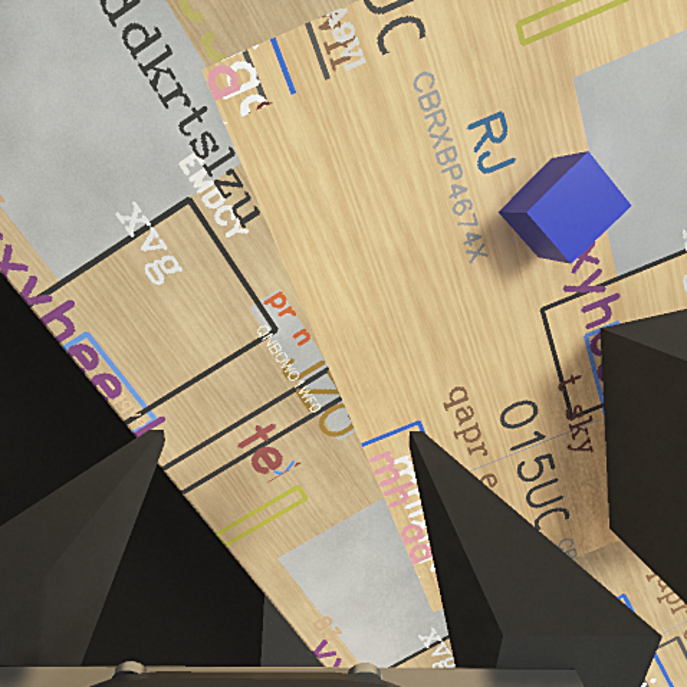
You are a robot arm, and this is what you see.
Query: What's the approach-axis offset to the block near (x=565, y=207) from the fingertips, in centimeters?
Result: 6.8 cm.
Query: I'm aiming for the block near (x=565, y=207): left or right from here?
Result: Right.
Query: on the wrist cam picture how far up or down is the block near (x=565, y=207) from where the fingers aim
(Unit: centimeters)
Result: 6.2 cm up.
